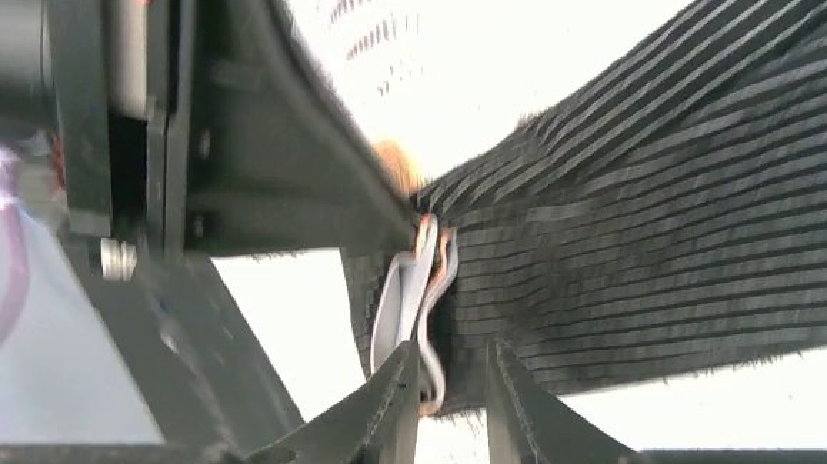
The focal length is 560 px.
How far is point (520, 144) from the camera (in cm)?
19.7
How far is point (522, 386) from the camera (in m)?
0.108
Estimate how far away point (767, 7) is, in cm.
15.0
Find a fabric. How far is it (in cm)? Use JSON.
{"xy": [703, 212], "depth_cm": 16.6}
